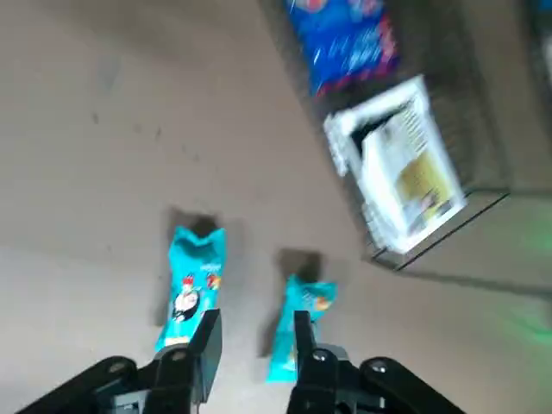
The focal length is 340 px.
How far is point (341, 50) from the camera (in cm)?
31.3
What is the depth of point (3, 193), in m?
0.288
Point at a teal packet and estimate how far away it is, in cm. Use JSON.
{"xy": [196, 258], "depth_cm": 30.8}
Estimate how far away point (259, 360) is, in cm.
37.5
